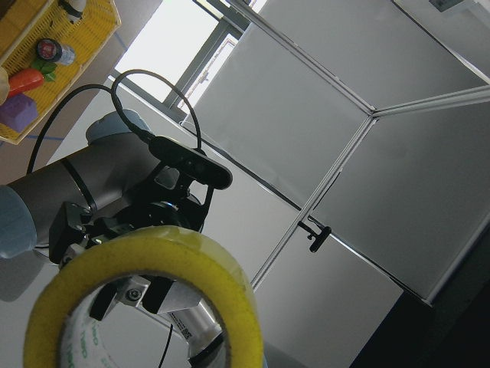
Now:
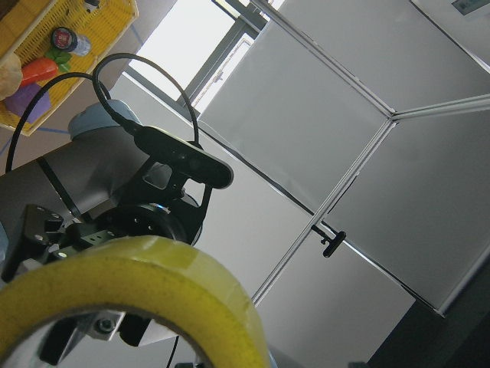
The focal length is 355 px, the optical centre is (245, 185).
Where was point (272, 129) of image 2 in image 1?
[259, 128]
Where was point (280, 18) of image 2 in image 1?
[261, 21]
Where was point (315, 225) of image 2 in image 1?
[301, 221]
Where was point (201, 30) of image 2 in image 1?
[185, 31]
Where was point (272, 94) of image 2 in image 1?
[257, 94]
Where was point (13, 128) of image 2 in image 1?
[2, 137]
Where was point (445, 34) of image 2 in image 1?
[424, 30]
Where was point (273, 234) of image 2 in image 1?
[263, 232]
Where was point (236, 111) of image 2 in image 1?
[222, 111]
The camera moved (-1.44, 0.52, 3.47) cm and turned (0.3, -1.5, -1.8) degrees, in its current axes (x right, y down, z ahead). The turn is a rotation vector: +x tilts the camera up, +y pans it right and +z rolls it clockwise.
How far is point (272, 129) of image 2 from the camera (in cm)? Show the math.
Same point in image 1: (259, 128)
Lens distortion: small
Corrected for the turn = (259, 128) rotated by (-0.3, 1.5, 1.8) degrees = (270, 130)
Shift in x = 270 - 272 = -2 px, too small to triangulate
Depth by eye ≈ 259.7 cm
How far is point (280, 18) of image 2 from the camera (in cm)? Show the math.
Same point in image 1: (261, 21)
Lens distortion: small
Corrected for the turn = (261, 21) rotated by (-0.3, 1.5, 1.8) degrees = (275, 24)
Shift in y = 24 - 18 = 6 px, too small to triangulate
Depth by eye ≈ 128.2 cm
